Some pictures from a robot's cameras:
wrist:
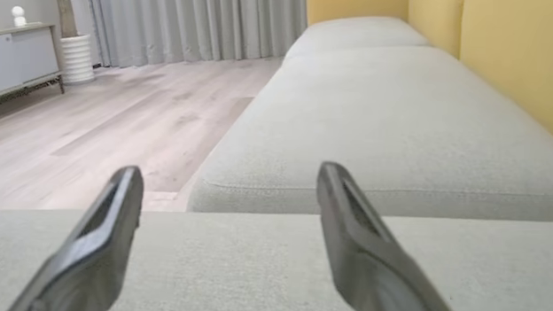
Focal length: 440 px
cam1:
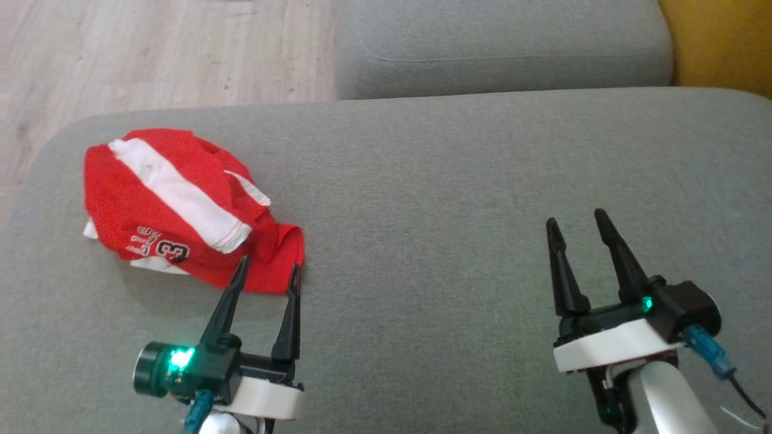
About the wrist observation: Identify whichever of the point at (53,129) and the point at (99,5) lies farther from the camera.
the point at (99,5)
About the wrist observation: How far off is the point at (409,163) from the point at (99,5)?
approx. 3.8 m
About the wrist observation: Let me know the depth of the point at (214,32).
approx. 3.7 m
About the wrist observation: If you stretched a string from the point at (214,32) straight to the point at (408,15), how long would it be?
approx. 1.8 m
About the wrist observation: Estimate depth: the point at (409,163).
approx. 0.6 m
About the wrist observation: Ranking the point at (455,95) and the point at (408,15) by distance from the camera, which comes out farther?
the point at (408,15)
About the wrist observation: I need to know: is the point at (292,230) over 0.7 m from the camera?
no
